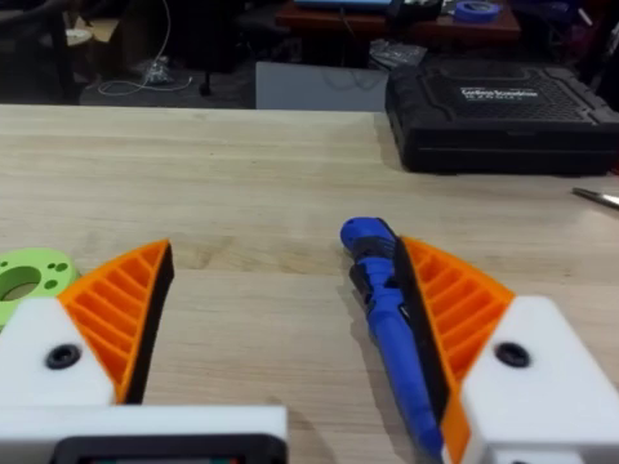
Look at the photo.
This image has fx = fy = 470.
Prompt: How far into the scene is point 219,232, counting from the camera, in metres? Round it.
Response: 0.44 metres or so.

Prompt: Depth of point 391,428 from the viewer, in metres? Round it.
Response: Its depth is about 0.30 metres.

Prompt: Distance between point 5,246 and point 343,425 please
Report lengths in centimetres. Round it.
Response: Around 34 centimetres.

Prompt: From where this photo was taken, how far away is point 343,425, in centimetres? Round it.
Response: Roughly 30 centimetres from the viewpoint.

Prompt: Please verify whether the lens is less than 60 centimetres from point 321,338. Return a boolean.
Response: True

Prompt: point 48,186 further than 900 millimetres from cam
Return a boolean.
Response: False

